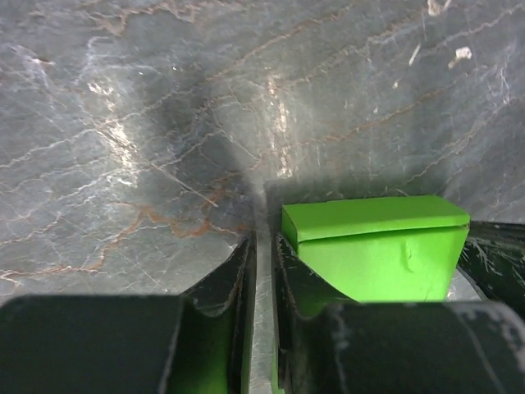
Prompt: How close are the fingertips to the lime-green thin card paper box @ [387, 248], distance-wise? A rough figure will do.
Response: 6 centimeters

